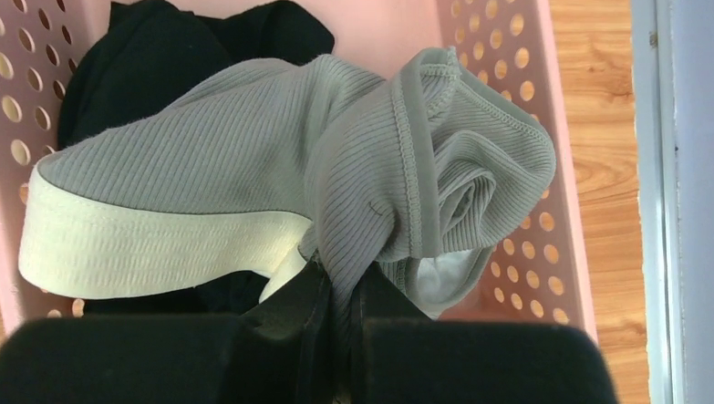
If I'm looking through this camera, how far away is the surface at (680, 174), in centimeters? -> 33.4 centimeters.
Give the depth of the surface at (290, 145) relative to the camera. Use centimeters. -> 12.9 centimeters.
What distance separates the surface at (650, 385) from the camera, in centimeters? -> 27.3 centimeters.
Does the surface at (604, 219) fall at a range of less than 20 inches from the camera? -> Yes.
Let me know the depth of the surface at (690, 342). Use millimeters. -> 334 millimeters.
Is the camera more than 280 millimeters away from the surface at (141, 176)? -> No.
